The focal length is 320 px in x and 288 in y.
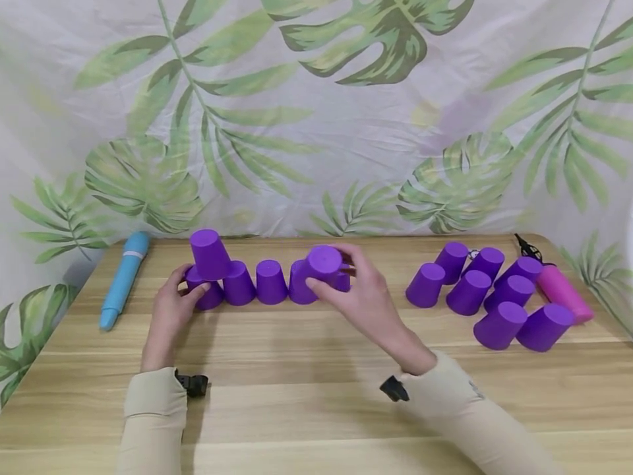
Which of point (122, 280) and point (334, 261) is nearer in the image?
point (334, 261)

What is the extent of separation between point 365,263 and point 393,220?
14.22 inches

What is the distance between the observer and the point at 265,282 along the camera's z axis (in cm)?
57.6

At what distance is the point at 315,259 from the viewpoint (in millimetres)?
396

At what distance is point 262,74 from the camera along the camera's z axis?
494mm

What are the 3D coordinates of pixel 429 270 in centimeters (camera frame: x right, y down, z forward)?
(19.8, 6.4, 56.1)

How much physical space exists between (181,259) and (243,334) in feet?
0.813

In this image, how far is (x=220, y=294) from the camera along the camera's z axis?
1.959ft

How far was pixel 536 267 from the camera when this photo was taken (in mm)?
577

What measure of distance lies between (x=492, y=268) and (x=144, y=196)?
2.233ft

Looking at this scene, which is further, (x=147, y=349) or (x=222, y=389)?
(x=222, y=389)

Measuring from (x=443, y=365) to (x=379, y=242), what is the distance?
0.425 meters

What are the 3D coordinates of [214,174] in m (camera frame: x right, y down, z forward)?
(-0.189, -0.130, 0.596)

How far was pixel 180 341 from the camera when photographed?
544 millimetres

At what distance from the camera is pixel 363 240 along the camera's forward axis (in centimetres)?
75.6

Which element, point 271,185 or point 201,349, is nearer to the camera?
point 201,349

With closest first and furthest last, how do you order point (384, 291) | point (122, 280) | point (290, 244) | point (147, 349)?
point (384, 291), point (147, 349), point (122, 280), point (290, 244)

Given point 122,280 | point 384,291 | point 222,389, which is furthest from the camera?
point 122,280

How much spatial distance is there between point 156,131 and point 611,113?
0.754 meters

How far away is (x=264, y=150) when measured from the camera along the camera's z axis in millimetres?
591

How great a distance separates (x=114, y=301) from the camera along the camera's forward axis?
1.889ft

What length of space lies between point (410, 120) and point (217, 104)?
0.326 meters

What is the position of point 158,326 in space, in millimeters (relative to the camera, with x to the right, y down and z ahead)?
(-224, 141, 456)
